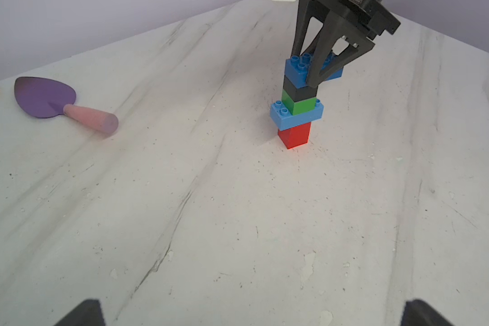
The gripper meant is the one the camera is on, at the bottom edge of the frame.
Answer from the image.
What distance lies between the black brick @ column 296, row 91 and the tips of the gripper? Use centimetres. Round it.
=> 29
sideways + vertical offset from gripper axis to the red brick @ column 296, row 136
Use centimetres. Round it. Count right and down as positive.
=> (5, 9)
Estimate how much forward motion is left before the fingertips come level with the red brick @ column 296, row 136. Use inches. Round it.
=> 12
